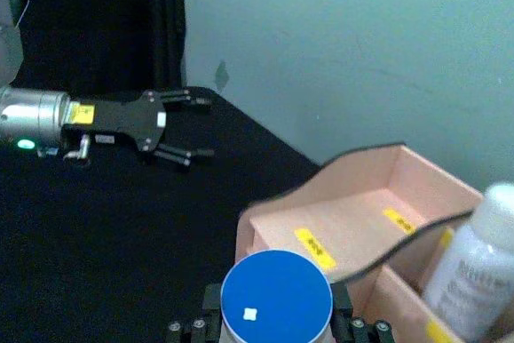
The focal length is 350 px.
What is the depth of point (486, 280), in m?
0.201
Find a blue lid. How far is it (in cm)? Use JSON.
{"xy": [276, 298], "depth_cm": 14.5}
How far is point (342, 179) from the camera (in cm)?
35.7
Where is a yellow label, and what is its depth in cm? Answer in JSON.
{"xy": [320, 255], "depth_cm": 29.6}
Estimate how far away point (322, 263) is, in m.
0.288
